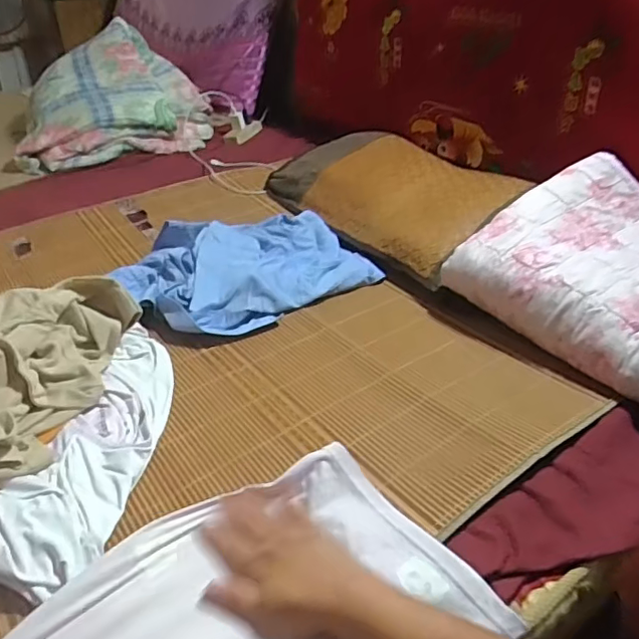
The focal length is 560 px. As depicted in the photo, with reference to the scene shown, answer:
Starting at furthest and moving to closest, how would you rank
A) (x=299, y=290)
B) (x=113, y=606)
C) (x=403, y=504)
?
(x=299, y=290), (x=403, y=504), (x=113, y=606)

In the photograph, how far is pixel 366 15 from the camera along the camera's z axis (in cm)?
126.6

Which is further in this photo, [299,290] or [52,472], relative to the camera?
[299,290]

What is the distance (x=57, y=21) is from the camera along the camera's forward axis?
2.425m

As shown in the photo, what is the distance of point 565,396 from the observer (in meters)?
0.689

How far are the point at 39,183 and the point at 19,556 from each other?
1081mm

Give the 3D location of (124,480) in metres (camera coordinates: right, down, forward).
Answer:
(-0.204, 0.168, 0.588)

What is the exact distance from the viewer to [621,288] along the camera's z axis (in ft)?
2.400

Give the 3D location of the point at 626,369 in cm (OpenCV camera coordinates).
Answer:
(36.8, 6.0, 67.6)

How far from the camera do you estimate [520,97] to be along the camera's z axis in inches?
40.70

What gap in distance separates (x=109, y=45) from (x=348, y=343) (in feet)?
4.252

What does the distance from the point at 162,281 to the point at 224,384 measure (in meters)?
0.245

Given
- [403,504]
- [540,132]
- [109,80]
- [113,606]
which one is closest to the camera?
[113,606]

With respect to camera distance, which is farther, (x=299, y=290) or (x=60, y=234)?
(x=60, y=234)

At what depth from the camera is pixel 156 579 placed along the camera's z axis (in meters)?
0.506

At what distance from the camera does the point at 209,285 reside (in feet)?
2.930

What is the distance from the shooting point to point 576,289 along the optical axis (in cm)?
73.9

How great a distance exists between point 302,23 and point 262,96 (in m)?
0.276

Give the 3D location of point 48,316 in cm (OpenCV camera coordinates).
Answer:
(-36.2, -0.3, 75.5)

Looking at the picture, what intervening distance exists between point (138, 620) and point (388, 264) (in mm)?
678

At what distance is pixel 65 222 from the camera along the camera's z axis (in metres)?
1.139

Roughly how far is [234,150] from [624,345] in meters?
1.202
